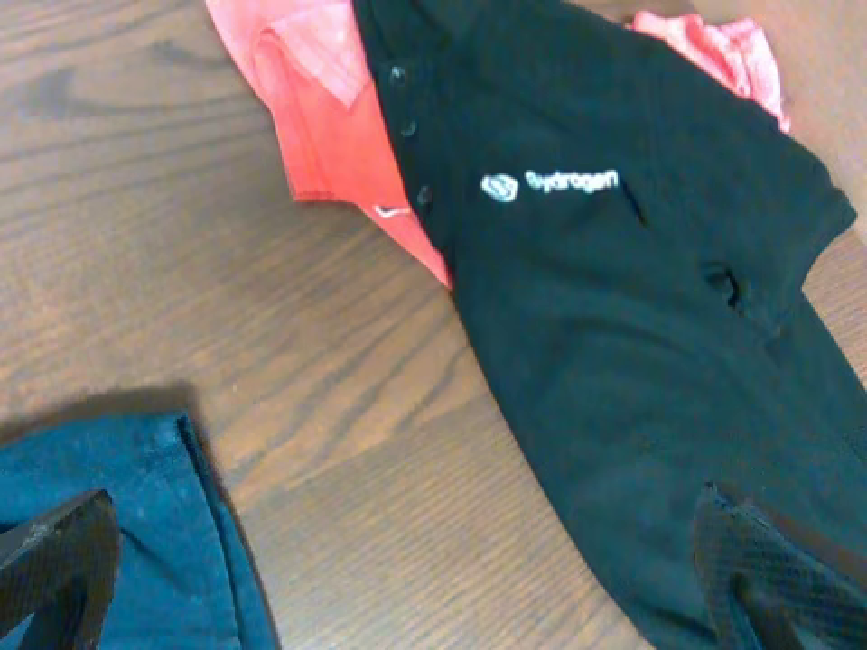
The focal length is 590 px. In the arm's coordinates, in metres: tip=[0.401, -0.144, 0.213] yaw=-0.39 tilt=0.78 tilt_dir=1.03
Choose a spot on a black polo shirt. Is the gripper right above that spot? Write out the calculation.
Black polo shirt: pixel (627, 208)
Spot straight below the gripper: (338, 533)
Error right in the image: about 0.168 m
Error up in the image: about 0.188 m
Image right, in the arm's axes = (cos(yaw), sin(yaw)) = (cos(-0.39), sin(-0.39)) = (0.925, -0.380)
Image up, in the arm's axes = (-sin(yaw), cos(yaw)) = (0.380, 0.925)
Move = error right * image right + error up * image up = 0.168 * (0.925, -0.380) + 0.188 * (0.380, 0.925) = (0.227, 0.110) m
New position = tip + move = (0.401, -0.144) + (0.227, 0.110) = (0.628, -0.034) m
Distance to move = sqrt(0.227^2 + 0.110^2) = 0.252 m
Lined up (within 0.02 m)? 0.252 >= 0.02, so no
